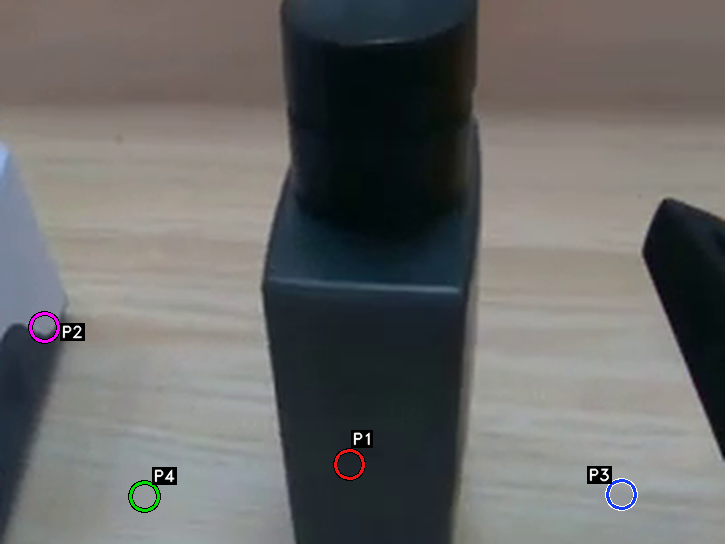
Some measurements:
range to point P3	236mm
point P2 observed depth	261mm
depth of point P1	172mm
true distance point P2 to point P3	170mm
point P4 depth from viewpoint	236mm
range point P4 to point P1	89mm
